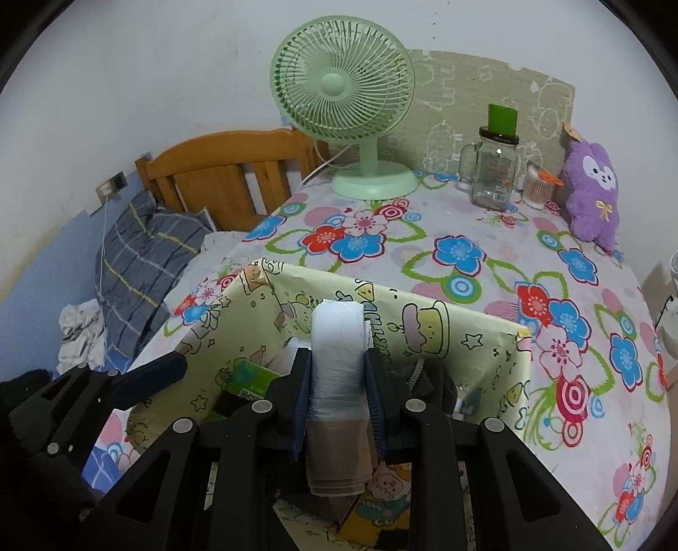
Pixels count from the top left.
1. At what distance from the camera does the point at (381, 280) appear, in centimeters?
29.8 centimeters
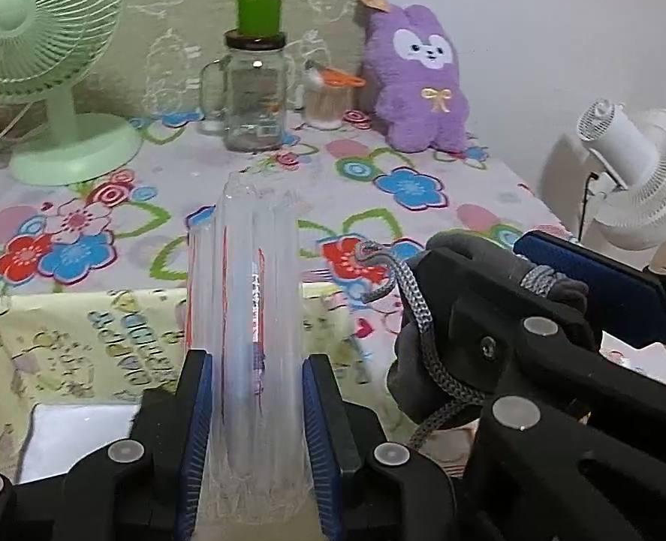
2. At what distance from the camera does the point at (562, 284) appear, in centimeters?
10.8 centimeters
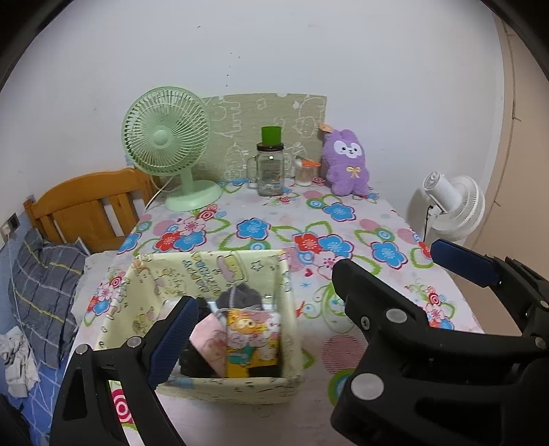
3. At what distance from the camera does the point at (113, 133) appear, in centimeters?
49.0 centimeters
